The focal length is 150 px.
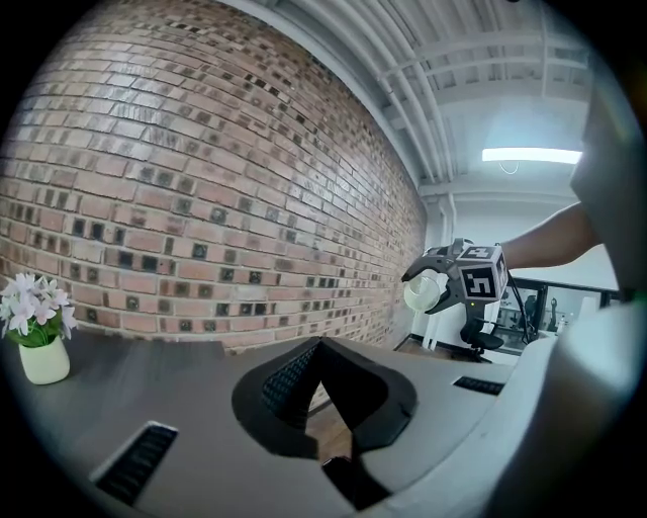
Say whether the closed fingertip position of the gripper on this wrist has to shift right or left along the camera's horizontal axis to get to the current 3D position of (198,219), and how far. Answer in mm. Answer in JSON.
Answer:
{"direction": "left", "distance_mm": 380}

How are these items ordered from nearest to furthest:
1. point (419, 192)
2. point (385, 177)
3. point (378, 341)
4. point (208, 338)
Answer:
point (208, 338) < point (385, 177) < point (378, 341) < point (419, 192)

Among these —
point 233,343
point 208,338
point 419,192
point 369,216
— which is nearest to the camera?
point 208,338

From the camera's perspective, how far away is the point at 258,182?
489mm

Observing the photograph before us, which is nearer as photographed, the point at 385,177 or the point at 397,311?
the point at 385,177

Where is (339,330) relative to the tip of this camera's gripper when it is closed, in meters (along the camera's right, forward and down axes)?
(0.092, 0.787, 0.401)

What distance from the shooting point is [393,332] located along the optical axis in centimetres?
171.1

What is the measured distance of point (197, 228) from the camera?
1.235 feet

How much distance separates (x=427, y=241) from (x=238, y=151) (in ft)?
10.071

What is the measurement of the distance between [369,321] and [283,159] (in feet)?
4.067

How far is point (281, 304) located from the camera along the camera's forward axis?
60.5 centimetres

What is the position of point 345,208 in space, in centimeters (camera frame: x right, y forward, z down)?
(12.4, 82.8, -27.4)

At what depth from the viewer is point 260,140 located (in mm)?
465

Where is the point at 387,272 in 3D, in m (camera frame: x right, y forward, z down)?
(0.587, 1.321, 0.137)

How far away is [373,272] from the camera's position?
1125mm

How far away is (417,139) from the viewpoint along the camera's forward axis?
1195 millimetres

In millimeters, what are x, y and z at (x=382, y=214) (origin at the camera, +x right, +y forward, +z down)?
(480, 1159, -345)

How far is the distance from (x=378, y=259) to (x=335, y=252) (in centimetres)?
52.4

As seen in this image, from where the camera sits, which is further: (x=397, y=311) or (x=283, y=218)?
(x=397, y=311)

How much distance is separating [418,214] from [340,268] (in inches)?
73.84

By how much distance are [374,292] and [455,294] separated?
967 mm

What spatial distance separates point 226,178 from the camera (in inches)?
16.32

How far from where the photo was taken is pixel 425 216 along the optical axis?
7.840 ft

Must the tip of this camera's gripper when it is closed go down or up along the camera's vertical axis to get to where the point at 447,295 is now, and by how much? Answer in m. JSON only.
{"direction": "down", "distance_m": 0.025}

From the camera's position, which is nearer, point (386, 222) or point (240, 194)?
point (240, 194)

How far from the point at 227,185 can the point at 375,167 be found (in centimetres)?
105.3

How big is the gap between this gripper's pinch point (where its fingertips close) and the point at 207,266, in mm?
472
